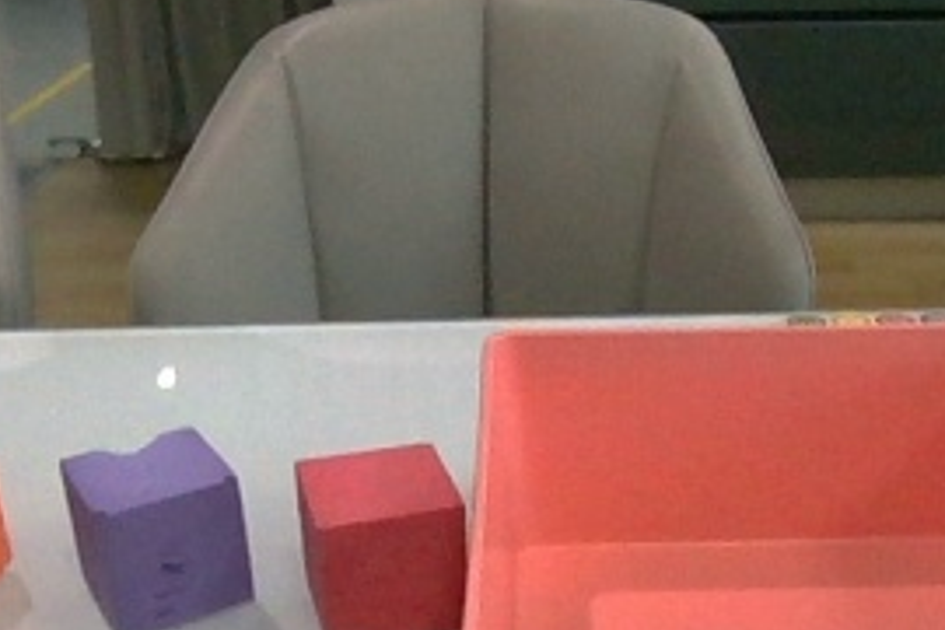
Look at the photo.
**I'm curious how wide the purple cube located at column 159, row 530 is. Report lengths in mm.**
70 millimetres

